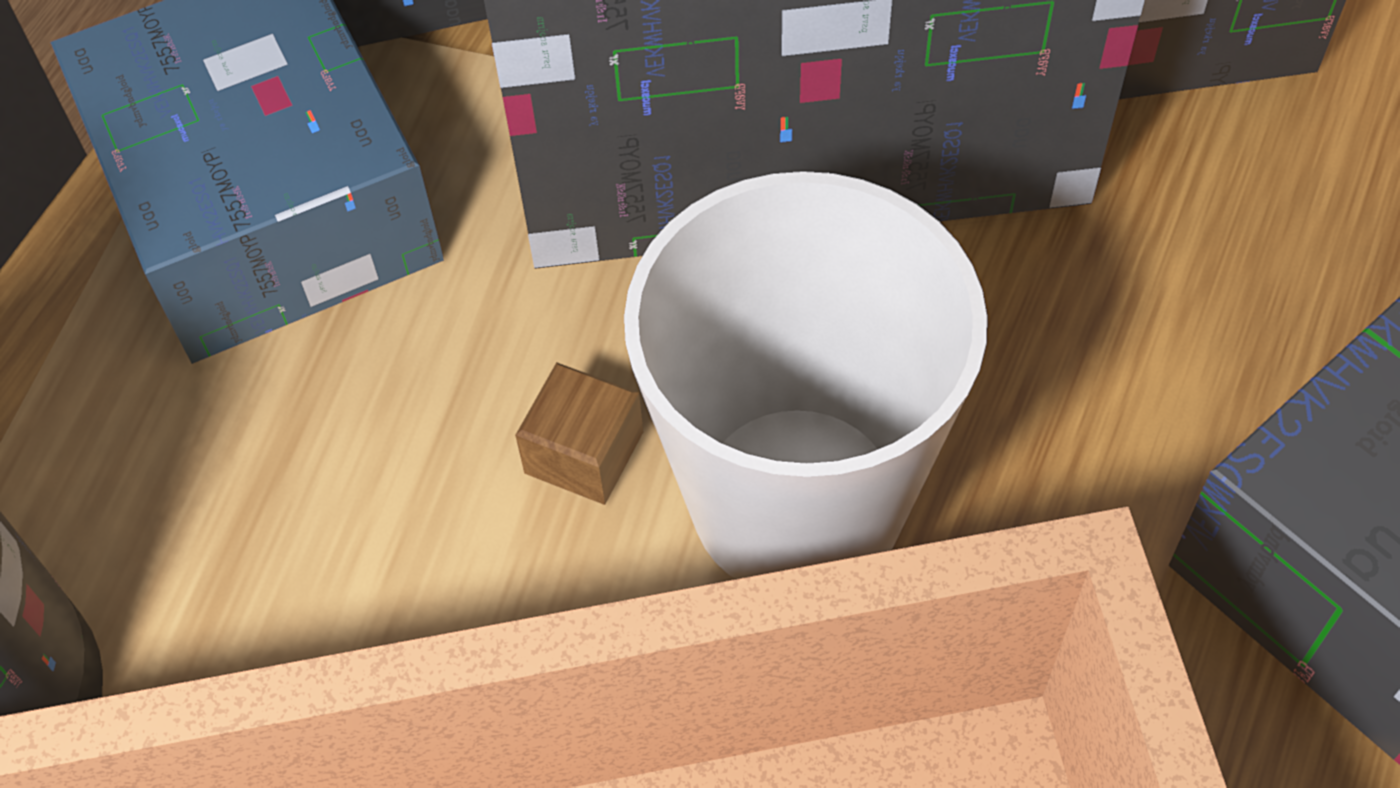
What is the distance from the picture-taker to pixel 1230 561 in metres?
0.436

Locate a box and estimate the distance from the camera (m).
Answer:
(249, 162), 0.476 m

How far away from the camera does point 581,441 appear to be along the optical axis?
45.6 centimetres

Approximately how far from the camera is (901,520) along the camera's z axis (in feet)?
1.429

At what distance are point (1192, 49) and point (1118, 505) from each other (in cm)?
14.2

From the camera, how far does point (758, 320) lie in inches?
17.73

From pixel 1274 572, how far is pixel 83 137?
145.5 cm

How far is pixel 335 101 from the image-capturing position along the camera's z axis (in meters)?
0.486

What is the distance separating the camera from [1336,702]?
0.438 meters

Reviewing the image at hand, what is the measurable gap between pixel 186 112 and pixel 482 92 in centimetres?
9.4

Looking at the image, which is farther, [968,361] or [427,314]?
[427,314]

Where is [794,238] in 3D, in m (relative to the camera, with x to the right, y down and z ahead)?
(0.022, -0.037, 0.429)

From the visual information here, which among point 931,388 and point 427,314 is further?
point 427,314

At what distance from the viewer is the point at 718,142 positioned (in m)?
0.472

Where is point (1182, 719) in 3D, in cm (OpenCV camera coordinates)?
(9.6, 6.5, 36.3)

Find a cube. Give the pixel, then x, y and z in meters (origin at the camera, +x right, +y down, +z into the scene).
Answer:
(580,433), at (-0.030, 0.010, 0.457)

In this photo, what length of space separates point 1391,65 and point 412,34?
29.4cm

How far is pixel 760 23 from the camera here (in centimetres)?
43.5

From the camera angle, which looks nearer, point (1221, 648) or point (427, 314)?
point (1221, 648)
